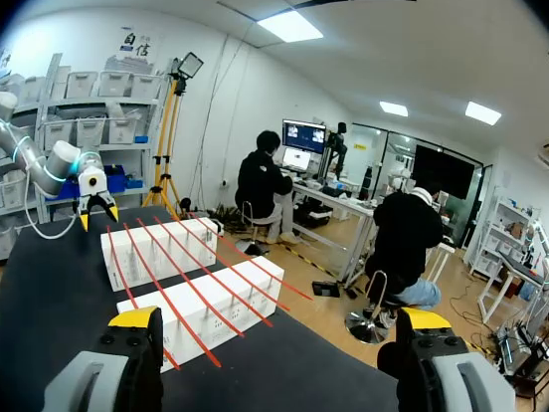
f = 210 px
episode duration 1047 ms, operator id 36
I'd like the distance from the camera to the tape at (175, 310). (Unit: cm) Digits only. -> 21.6
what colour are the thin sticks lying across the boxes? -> The thin sticks are red.
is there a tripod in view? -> Yes, by the shelves
what depth is the spot at pixel (188, 73) at
(Unit: cm) Digits only. -> 152.8
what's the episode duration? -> The episode duration is 1047 ms.
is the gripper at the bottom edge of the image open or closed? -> Open
